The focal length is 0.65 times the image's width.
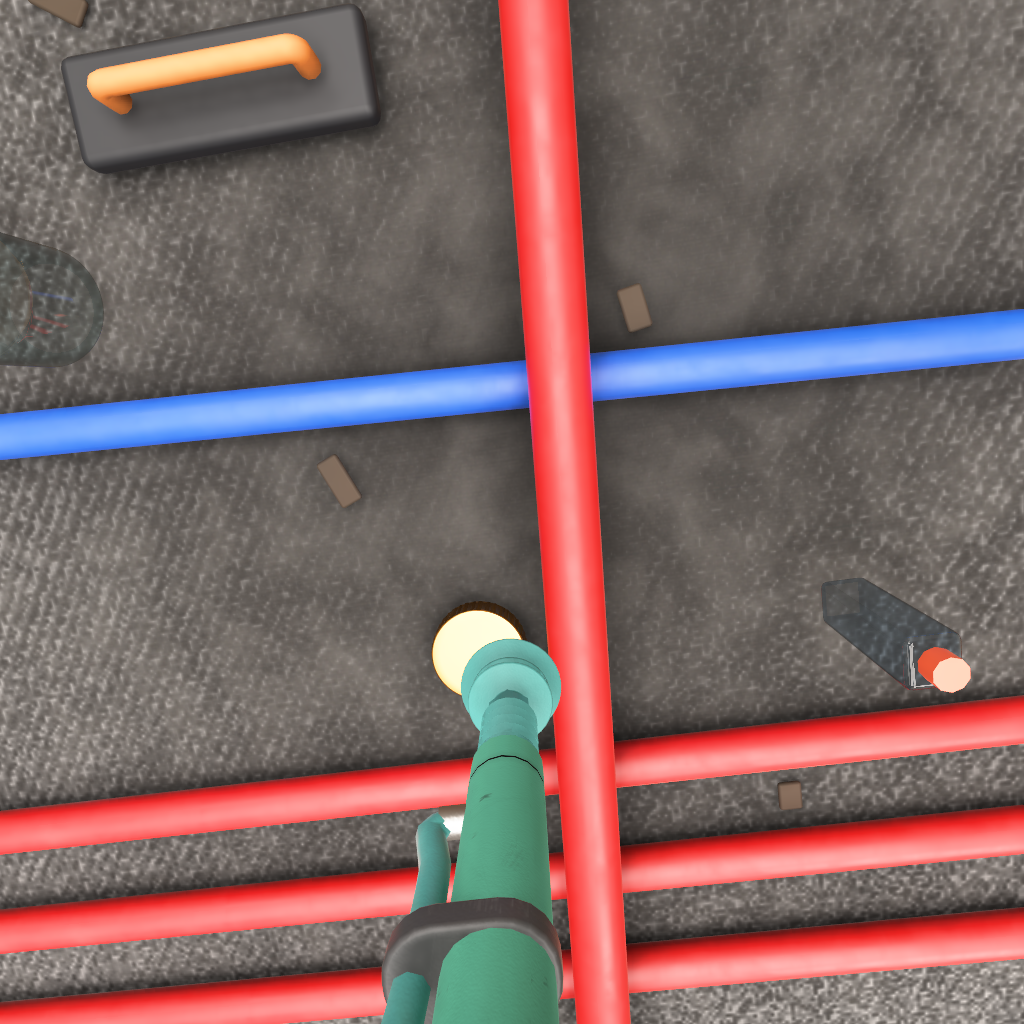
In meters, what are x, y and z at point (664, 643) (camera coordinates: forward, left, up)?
(0.407, -0.091, -0.078)

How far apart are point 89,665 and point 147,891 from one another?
16.0 centimetres

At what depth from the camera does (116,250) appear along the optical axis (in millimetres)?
382

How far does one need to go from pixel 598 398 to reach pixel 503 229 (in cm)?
10.6

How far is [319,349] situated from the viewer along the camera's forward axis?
15.21 inches

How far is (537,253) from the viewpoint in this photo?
1.046 feet

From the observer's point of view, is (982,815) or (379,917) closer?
(982,815)

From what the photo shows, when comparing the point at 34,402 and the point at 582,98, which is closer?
the point at 582,98

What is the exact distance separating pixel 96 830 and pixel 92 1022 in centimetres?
14.1

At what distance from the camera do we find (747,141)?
358 millimetres

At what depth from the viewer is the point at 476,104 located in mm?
360

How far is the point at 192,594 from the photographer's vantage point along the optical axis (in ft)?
1.362

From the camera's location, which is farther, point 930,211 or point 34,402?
point 34,402

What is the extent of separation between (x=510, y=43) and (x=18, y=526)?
384 millimetres

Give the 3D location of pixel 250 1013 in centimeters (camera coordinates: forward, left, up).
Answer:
(43.6, 16.7, -32.0)

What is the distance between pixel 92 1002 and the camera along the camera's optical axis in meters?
0.452

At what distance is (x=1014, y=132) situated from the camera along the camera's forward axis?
0.352 metres

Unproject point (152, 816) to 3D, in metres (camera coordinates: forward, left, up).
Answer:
(0.416, 0.219, -0.185)

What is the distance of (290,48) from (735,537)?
0.337 metres

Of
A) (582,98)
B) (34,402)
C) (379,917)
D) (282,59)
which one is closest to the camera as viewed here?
(282,59)

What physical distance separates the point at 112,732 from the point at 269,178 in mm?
349

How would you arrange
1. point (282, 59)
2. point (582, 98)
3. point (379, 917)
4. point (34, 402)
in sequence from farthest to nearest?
1. point (379, 917)
2. point (34, 402)
3. point (582, 98)
4. point (282, 59)

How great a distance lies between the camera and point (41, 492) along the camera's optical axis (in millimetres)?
408
